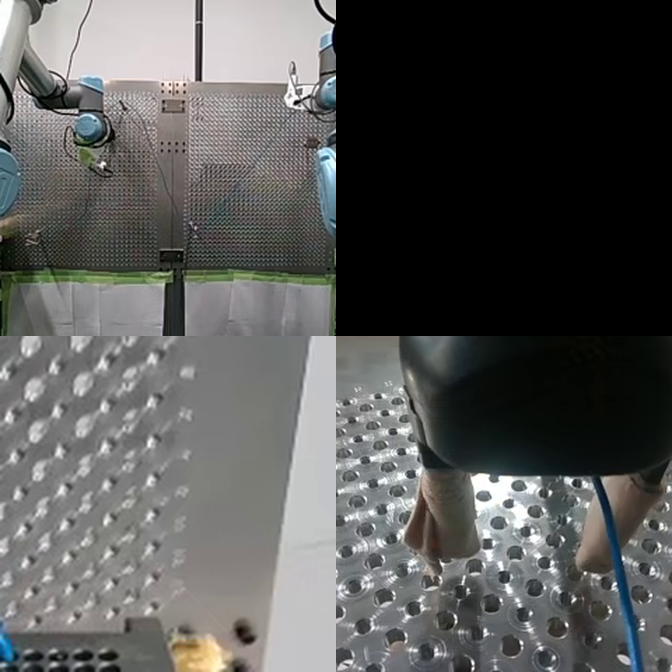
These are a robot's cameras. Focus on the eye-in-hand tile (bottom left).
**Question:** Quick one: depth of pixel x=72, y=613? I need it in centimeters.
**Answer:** In this image, the depth of pixel x=72, y=613 is roughly 41.8 cm.

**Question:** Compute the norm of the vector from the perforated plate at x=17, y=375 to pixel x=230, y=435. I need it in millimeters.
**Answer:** In the real scene, the perforated plate at x=17, y=375 and pixel x=230, y=435 are separated by 96 mm, point to point.

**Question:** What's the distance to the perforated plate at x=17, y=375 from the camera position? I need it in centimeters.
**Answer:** Relative to the camera, the perforated plate at x=17, y=375 sits at a depth of 33.4 cm.

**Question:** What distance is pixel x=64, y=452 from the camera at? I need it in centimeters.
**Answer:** Seen from the camera, pixel x=64, y=452 lies at a depth of 35.8 cm.

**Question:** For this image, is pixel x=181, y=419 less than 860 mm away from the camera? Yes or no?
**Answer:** yes

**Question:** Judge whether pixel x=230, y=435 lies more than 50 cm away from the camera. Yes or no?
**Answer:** no

